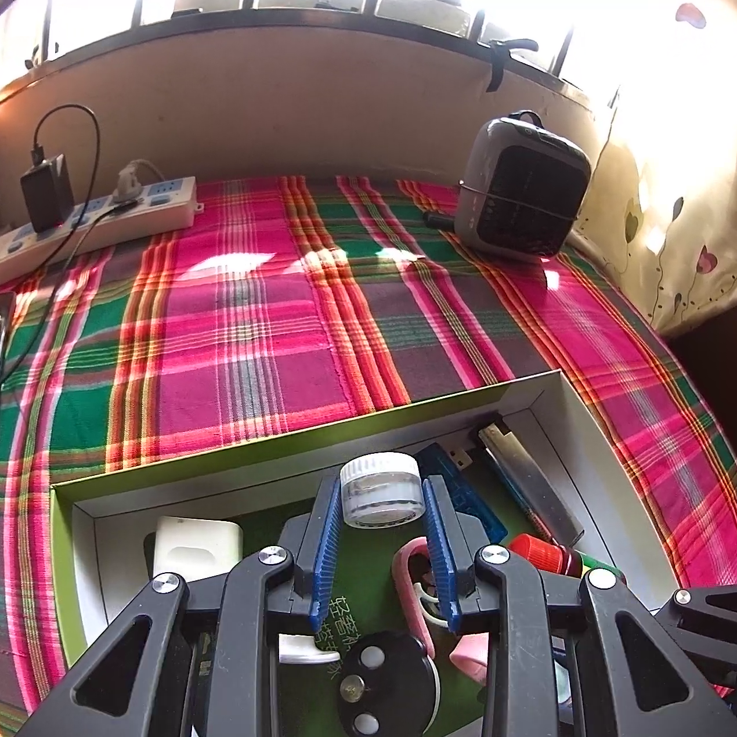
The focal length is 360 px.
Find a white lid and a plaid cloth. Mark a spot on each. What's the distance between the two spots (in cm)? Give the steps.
White lid: at (380, 466), depth ~ 10.9 cm
Plaid cloth: at (264, 325), depth ~ 20.4 cm
Gap across the image ~ 9.4 cm
Depth gap = 20.4 - 10.9 = 9.5 cm
Straight-line distance = sqrt(gap across the image**2 + depth gap**2) = sqrt(9.4**2 + 9.5**2) = 13.4 cm
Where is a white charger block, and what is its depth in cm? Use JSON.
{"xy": [199, 547], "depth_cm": 10.5}
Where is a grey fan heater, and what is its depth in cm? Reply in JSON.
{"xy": [523, 186], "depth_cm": 25.2}
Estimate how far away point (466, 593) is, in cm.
7.0
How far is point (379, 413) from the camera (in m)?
0.137
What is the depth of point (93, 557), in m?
0.102
